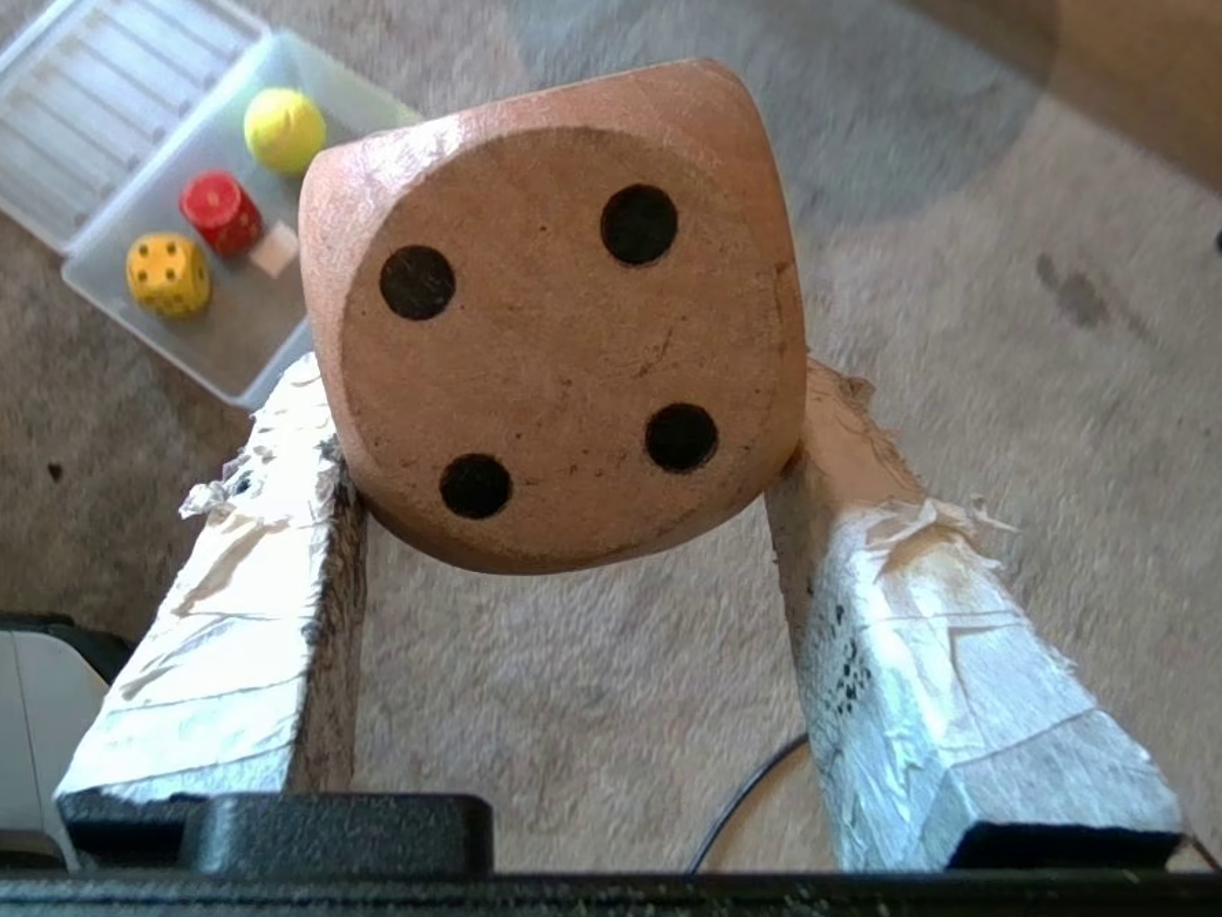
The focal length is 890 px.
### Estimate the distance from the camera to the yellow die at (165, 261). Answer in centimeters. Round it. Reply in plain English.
The depth of the yellow die at (165, 261) is 69 centimeters.

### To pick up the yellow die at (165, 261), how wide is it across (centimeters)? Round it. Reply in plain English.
The width across the yellow die at (165, 261) works out to 6 centimeters.

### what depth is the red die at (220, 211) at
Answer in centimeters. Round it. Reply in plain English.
Relative to the camera, the red die at (220, 211) sits at a depth of 71 centimeters.

